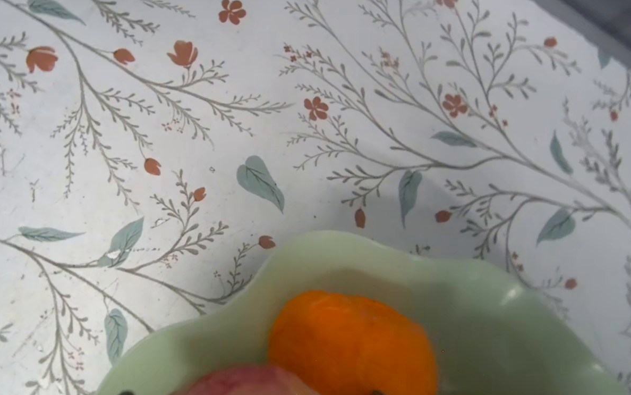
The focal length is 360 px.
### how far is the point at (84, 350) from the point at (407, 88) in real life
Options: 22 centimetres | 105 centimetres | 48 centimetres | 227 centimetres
22 centimetres

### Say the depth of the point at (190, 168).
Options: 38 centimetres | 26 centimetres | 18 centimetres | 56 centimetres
18 centimetres

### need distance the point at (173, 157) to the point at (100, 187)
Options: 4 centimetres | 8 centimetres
4 centimetres

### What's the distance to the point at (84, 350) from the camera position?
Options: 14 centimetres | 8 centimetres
14 centimetres

